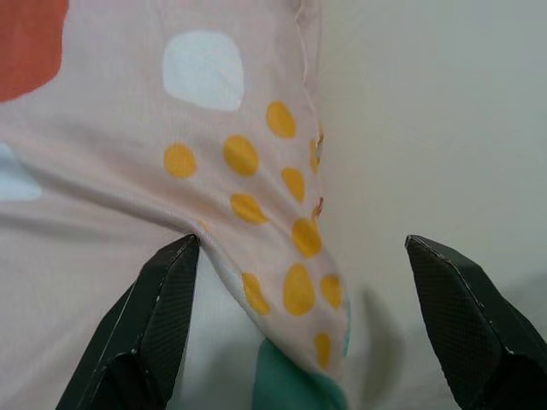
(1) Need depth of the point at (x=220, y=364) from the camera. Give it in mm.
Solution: About 104 mm.
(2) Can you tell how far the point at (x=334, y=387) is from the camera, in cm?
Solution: The point at (x=334, y=387) sits about 10.5 cm away.
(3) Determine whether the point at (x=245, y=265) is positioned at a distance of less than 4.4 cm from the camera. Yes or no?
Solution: No.
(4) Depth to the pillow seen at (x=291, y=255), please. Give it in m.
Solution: The camera is 0.112 m from the pillow seen at (x=291, y=255).
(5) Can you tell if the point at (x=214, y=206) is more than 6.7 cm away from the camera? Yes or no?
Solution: Yes.
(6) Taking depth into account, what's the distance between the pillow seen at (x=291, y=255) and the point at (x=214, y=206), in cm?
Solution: I get 3.0 cm.
